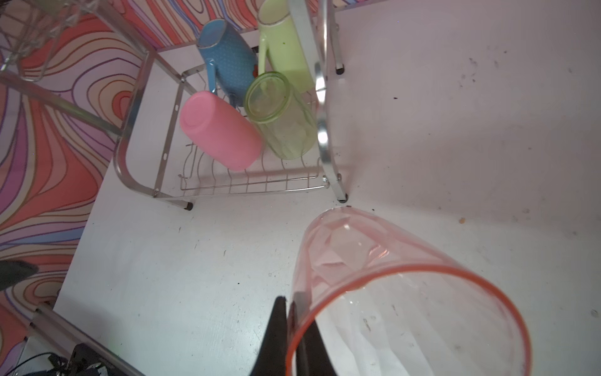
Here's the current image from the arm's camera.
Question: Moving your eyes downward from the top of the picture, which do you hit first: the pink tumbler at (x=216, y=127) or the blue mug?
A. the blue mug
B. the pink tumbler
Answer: A.

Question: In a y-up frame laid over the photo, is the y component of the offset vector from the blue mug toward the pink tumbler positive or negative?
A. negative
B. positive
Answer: A.

